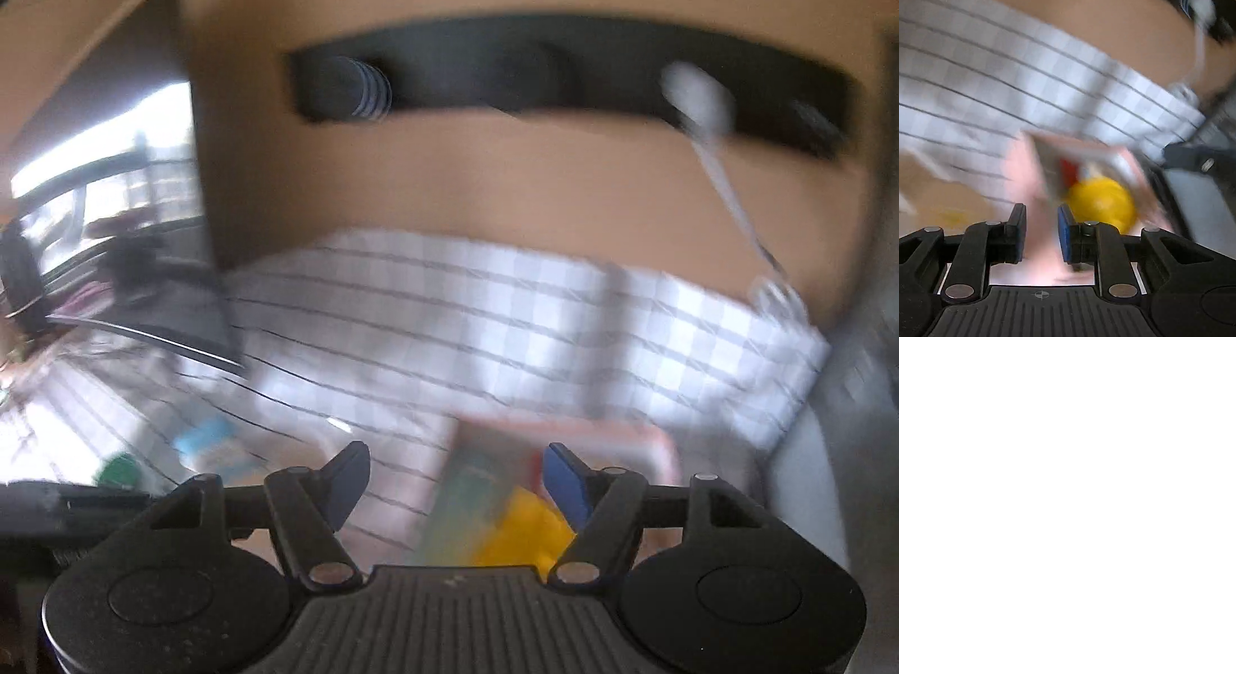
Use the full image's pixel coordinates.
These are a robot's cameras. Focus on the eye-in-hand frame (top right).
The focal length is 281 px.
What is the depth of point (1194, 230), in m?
0.408
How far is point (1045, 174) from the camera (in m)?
0.406
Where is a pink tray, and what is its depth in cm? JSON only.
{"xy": [1129, 166], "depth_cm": 43.7}
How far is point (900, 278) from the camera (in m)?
0.059
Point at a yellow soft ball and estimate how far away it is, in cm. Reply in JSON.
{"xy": [1101, 205], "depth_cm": 30.4}
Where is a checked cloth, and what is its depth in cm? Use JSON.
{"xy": [973, 62], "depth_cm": 35.6}
